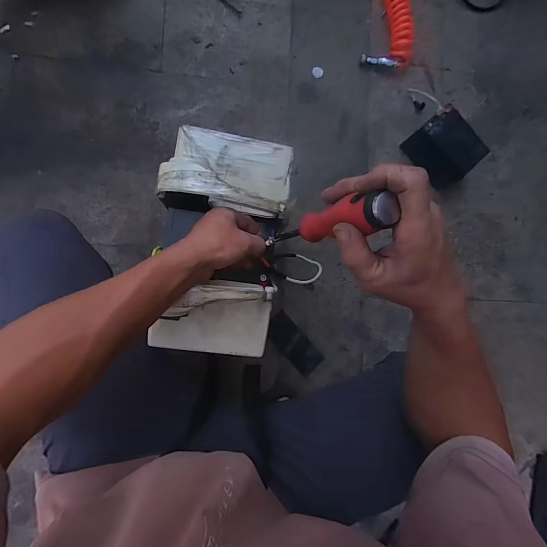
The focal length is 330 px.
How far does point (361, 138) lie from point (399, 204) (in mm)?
662

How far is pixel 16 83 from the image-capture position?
2.319 ft

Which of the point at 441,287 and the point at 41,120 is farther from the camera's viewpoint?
the point at 41,120

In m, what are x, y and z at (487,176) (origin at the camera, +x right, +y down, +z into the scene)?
(0.538, -0.244, 0.831)

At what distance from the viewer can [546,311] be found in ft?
2.725

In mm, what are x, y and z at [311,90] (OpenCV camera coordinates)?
(92, -440, 793)

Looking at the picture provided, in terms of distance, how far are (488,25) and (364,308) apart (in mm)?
821

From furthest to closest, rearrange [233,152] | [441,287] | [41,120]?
[41,120]
[233,152]
[441,287]

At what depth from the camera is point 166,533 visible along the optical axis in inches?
9.00

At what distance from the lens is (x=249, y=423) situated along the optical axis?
1.547ft

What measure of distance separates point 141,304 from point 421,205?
0.242 metres

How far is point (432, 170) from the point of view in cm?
75.4

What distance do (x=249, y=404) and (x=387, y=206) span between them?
0.384 metres

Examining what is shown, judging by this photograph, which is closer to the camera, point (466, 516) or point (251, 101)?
point (466, 516)

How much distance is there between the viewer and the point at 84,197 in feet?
2.317

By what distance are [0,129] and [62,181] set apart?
0.165m

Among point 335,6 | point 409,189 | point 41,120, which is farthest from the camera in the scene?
point 335,6

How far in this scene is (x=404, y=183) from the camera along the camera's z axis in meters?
0.216

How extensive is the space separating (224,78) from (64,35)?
1.147 feet

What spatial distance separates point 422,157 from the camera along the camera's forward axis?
0.763 m

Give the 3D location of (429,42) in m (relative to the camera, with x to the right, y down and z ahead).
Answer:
(0.397, -0.585, 0.837)

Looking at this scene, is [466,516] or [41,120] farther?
[41,120]

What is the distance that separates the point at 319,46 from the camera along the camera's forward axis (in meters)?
0.797
